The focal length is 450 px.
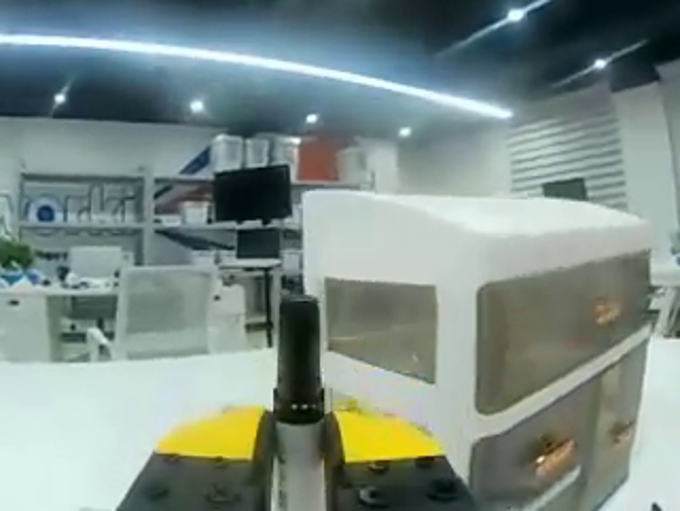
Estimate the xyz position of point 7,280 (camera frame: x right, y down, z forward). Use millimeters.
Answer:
(-1937, 216, 2109)

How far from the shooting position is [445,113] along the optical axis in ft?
18.103

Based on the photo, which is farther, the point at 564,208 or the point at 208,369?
the point at 208,369

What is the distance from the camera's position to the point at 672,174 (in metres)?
3.742

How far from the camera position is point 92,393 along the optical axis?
59.0 centimetres

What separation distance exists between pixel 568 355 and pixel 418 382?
8.4 centimetres

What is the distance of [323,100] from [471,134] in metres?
2.034

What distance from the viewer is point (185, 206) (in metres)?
4.769

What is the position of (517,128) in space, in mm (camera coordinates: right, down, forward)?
(2226, -1498, 5064)

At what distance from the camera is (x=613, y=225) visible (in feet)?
0.813

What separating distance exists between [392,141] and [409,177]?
569mm

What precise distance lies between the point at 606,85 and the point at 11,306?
18.940 ft

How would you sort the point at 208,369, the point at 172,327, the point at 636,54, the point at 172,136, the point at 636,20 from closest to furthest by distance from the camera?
the point at 208,369
the point at 172,327
the point at 636,20
the point at 636,54
the point at 172,136

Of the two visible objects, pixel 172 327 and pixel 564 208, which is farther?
pixel 172 327

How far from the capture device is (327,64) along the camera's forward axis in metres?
3.922

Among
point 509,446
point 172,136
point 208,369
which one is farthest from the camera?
point 172,136

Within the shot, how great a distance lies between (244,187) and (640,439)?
287.4cm

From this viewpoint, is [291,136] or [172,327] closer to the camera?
[172,327]

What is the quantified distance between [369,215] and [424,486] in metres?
0.176

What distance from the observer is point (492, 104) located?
499.7 centimetres

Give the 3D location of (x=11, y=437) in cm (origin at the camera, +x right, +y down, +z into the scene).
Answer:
(-36.7, 22.8, 38.4)

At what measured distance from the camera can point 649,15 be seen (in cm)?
288.2

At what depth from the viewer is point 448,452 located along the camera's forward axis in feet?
0.609
